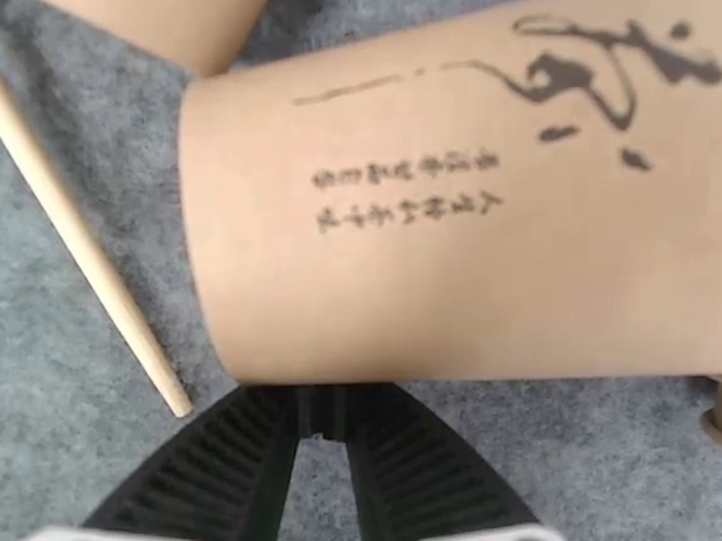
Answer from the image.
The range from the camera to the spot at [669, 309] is 8 centimetres.
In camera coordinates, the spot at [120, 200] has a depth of 12 centimetres.
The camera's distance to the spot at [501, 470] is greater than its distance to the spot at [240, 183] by 6 centimetres.
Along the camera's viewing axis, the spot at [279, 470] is 10 centimetres out.
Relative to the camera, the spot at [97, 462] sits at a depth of 13 centimetres.
